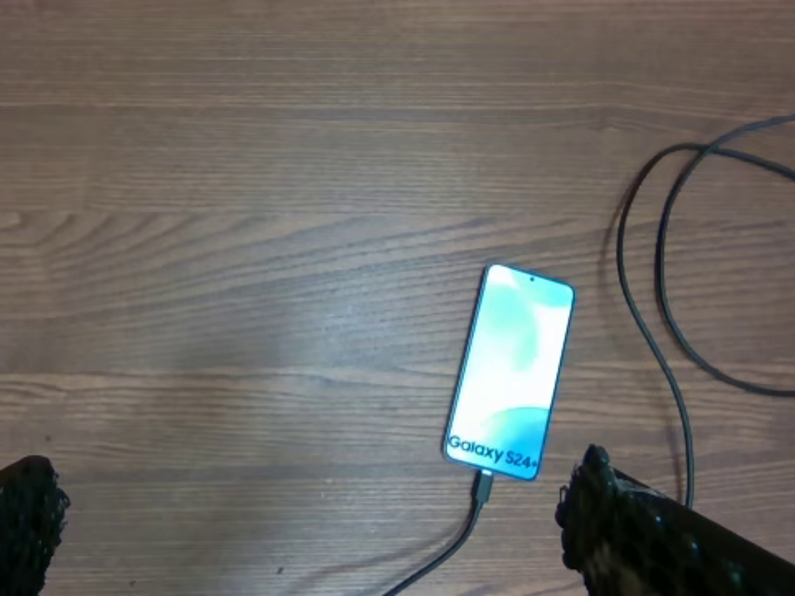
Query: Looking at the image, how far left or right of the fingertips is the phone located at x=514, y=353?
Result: It's 14.9 cm right.
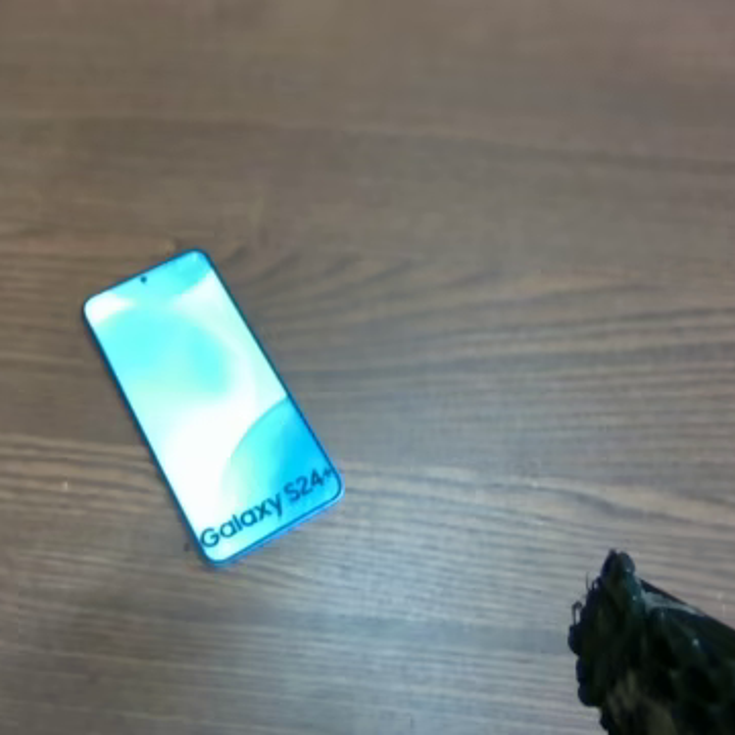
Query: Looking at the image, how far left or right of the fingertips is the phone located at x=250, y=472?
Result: It's 1.5 cm left.
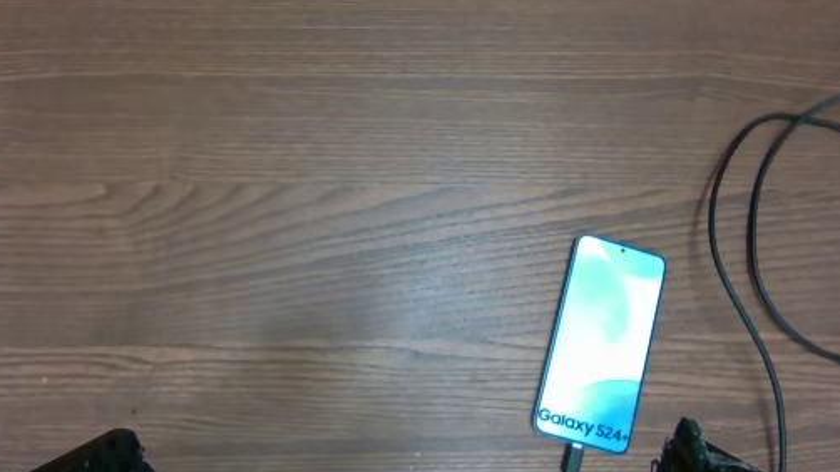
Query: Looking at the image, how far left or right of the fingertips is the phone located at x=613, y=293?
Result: It's 15.7 cm right.
